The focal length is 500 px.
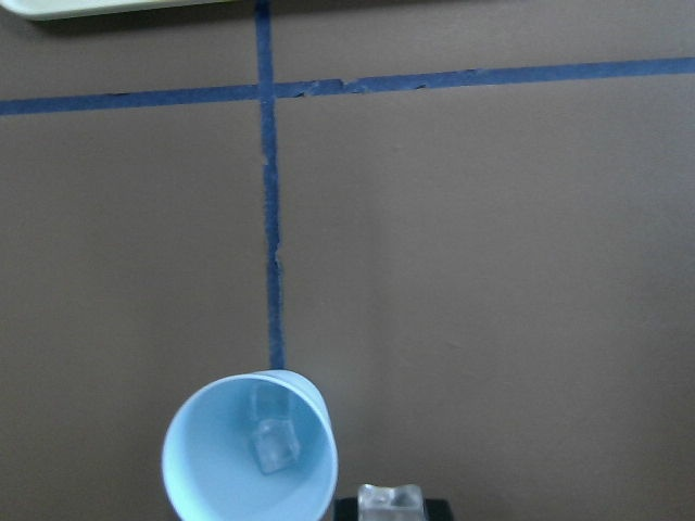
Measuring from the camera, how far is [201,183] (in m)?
0.315

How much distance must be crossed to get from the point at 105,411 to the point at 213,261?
113 millimetres

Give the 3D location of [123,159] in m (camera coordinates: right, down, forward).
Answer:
(-0.143, -0.063, 0.318)

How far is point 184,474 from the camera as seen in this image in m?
0.235

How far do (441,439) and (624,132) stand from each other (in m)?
0.218

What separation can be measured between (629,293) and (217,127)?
10.74 inches

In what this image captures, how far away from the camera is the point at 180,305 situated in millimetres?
311

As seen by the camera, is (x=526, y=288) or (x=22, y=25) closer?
(x=526, y=288)

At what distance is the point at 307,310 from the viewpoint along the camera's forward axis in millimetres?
308

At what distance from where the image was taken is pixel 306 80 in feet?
1.041

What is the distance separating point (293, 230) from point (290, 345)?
0.232 ft

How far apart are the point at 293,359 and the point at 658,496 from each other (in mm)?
230

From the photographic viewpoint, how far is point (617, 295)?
0.992 ft

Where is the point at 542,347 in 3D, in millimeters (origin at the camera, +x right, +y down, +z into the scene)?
(116, 54, 302)

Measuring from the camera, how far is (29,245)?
31.6 centimetres

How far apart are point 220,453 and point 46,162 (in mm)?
213

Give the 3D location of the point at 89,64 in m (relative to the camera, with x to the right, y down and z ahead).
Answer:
(-0.167, -0.125, 0.323)

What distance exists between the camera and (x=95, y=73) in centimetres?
32.2

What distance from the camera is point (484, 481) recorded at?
297 millimetres

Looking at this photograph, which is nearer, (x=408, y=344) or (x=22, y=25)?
(x=408, y=344)
